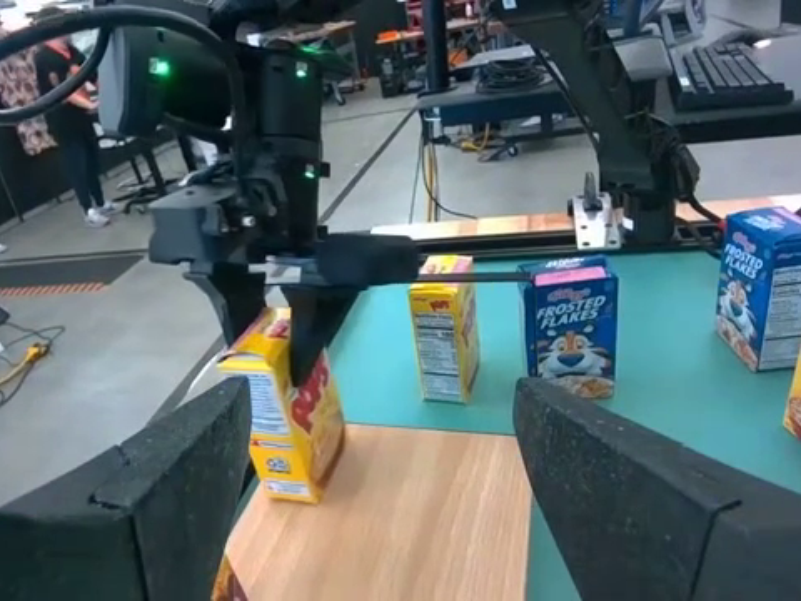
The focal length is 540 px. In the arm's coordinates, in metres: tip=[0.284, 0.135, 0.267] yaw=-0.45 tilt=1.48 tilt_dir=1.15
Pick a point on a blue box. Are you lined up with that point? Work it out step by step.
Blue box: pixel (569, 299)
Where the gripper would land if lowered vertically: below the image
Offset right in the image ≈ 0.144 m
Offset up in the image ≈ 0.302 m
Image right, in the arm's axes = (cos(yaw), sin(yaw)) = (cos(-0.45), sin(-0.45)) = (0.900, -0.435)
Image up, in the arm's axes = (-sin(yaw), cos(yaw)) = (0.435, 0.900)
Move = offset right × image right + offset up × image up = 0.144 × (0.900, -0.435) + 0.302 × (0.435, 0.900) = (0.261, 0.209) m
Target = tip + move = (0.284, 0.135) + (0.261, 0.209) = (0.545, 0.344) m
Length of the move = √(0.261² + 0.209²) = 0.334 m
Lined up (within 0.02 m)? 0.334 ≥ 0.02, so no
